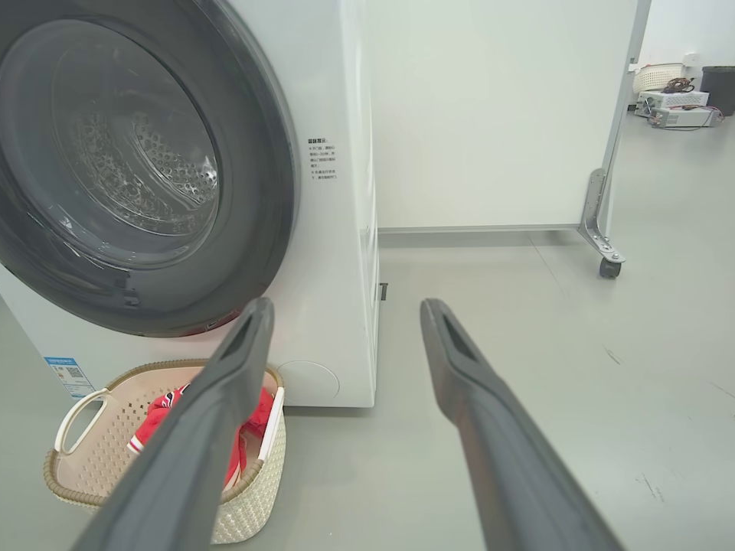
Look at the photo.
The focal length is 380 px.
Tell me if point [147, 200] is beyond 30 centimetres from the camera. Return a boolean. True
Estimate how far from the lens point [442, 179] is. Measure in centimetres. 100.9 centimetres from the camera.
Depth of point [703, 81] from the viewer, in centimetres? Its depth is about 223.3 centimetres.
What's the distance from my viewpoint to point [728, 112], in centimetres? About 225.3 centimetres from the camera.
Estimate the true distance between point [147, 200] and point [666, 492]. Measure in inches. roughly 31.5 inches
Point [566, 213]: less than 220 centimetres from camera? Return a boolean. True
